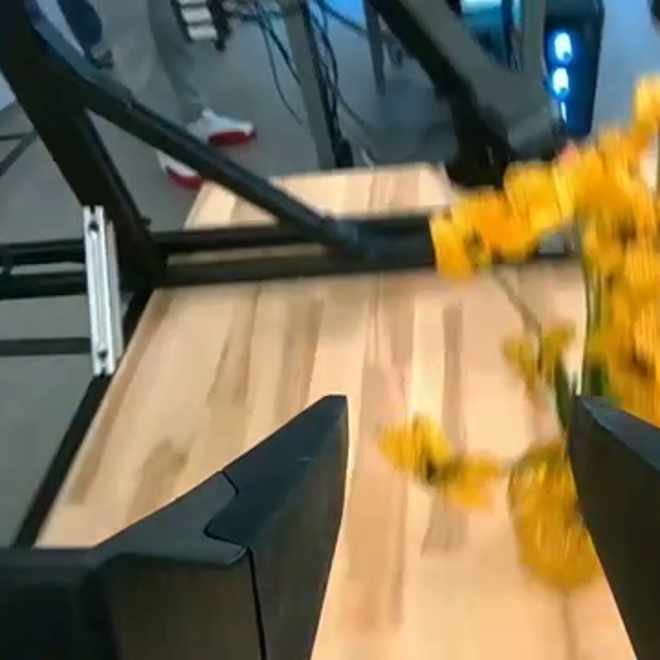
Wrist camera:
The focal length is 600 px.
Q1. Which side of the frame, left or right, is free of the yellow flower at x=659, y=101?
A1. left

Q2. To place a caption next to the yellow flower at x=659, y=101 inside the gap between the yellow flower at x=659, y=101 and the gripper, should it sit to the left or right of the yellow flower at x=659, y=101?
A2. left

